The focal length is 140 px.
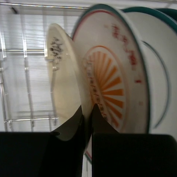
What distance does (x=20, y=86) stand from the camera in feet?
0.83

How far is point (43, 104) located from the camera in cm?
26.1

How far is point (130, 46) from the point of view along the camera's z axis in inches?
4.02

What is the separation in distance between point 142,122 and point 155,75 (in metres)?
0.06

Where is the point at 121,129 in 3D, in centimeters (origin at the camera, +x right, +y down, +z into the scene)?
(3.2, 3.9, 13.6)

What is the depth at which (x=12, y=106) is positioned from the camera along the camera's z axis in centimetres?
25.8

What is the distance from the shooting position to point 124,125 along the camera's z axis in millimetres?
131

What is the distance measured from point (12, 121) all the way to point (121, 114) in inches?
8.42

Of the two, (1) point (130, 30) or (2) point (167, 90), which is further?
(2) point (167, 90)

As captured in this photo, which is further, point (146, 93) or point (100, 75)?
point (100, 75)

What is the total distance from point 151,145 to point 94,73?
14.6cm

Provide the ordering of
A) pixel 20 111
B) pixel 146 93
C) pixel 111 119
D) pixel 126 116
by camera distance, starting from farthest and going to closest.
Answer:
pixel 20 111, pixel 111 119, pixel 126 116, pixel 146 93

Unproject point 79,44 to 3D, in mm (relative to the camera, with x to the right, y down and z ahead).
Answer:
(-11, -56, 185)

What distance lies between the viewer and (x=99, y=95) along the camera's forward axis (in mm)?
168

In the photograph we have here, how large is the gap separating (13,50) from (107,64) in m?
0.17

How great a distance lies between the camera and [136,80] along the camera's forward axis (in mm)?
104

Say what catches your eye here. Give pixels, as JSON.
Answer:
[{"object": "cream plate", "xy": [60, 81]}]

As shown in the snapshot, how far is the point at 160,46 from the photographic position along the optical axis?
12.5cm
